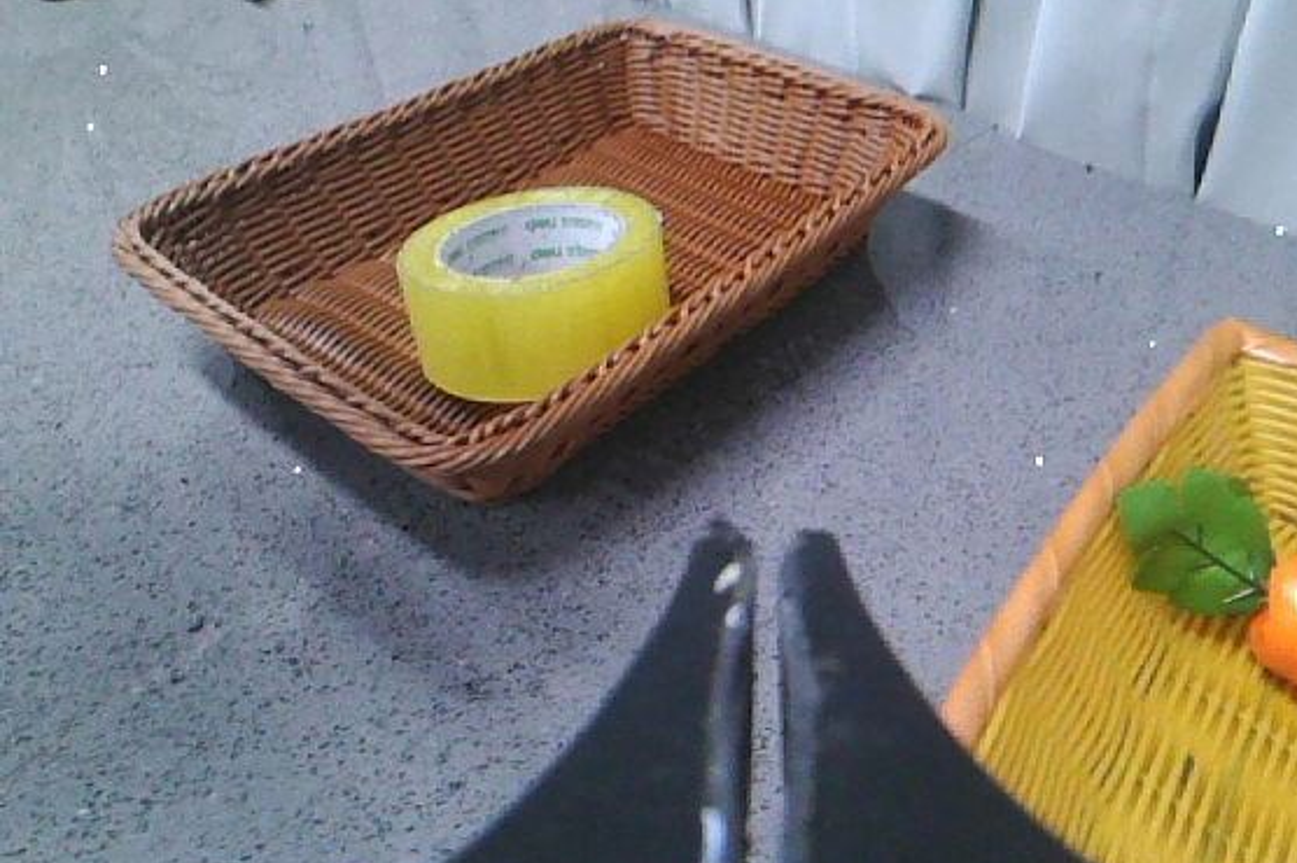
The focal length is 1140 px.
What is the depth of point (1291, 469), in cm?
44.0
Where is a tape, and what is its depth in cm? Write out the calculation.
Location: (526, 288)
Edges: (410, 324), (664, 261)
Apparent size = sqrt((664 - 410)^2 + (324 - 261)^2) = 262 px
Actual size ≈ 10.6 cm
Distance = focal length * actual size / apparent size = 1140 * 10.6 / 262 = 46.1 cm
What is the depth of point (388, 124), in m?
0.580
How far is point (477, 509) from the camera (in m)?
0.451
